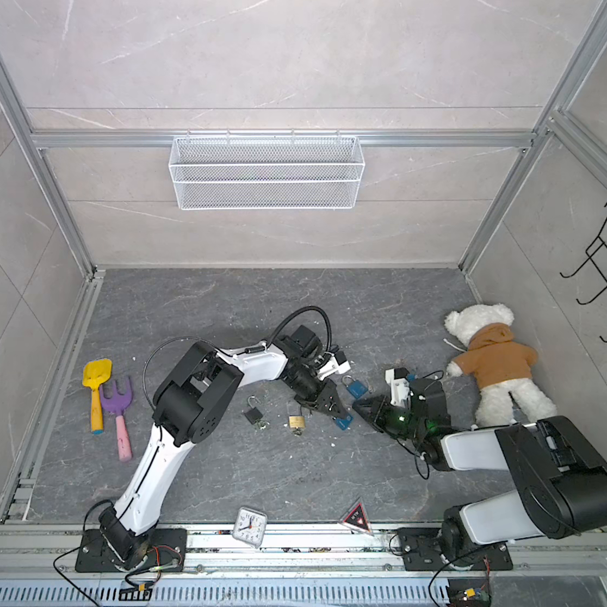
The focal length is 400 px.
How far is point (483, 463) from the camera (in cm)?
58.9
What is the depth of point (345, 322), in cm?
109.5
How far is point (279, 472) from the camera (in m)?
0.846
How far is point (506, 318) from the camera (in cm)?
100.7
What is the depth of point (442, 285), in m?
1.190
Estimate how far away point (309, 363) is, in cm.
88.0
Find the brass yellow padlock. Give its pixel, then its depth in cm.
(296, 421), 91.1 cm
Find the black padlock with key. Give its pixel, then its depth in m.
(254, 416), 0.917 m
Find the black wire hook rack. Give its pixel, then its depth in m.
(604, 291), 0.763 m
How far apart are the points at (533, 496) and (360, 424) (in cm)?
45.9
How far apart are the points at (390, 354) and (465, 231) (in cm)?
46.6
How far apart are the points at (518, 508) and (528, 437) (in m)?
0.109
